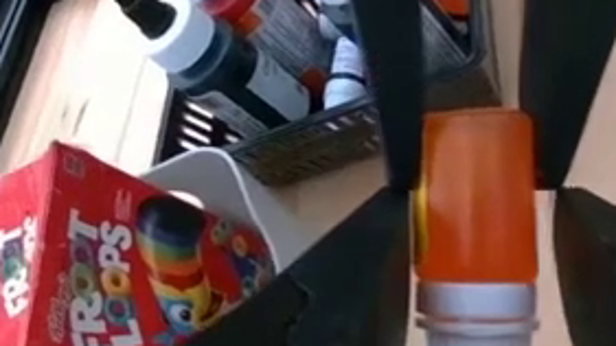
Operator: Can you measure the spot at (132, 217) to the spot at (367, 185) in centimetres?
Robot: about 10.7 centimetres
Operator: Distance from the spot at (595, 336) to the spot at (36, 143) in centimetres?
Robot: about 47.0 centimetres
Operator: Tell me the distance from the camera to the spot at (198, 281). (Unit: centimetres)
Robot: about 25.6 centimetres
Operator: Give me the range from the camera to the spot at (132, 217). (Unit: centimetres)
Robot: about 24.5 centimetres
Operator: The spot at (36, 143) is how far from the camera in centimetres?
Robot: about 50.3 centimetres
Operator: Depth estimate for the spot at (194, 220), please. (Unit: centimetres)
Robot: about 26.6 centimetres
Operator: What is the true 3D distance from the spot at (566, 235) to the spot at (194, 220) in centimetres?
Robot: about 18.7 centimetres
